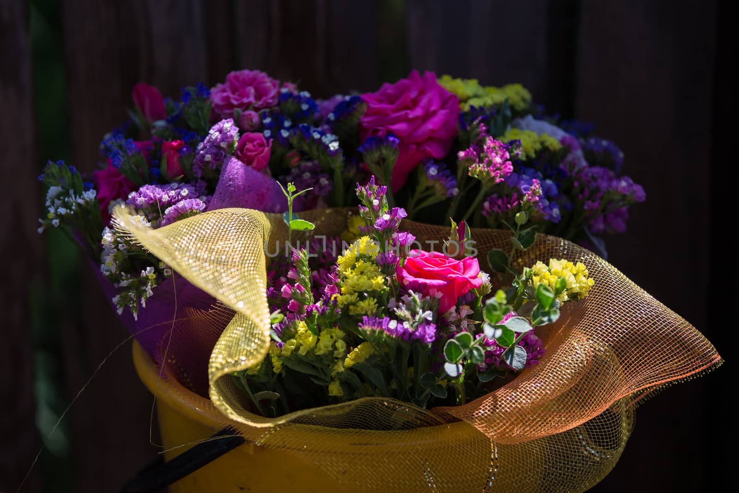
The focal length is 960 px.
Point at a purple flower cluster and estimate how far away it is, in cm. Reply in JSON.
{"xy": [400, 329], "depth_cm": 50.4}
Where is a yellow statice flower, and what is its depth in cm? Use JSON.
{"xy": [360, 277], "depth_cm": 52.5}
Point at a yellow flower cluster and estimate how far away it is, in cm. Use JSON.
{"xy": [486, 93], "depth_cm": 73.9}
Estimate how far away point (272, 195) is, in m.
0.630
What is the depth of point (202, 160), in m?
0.628
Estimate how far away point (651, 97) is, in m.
0.904
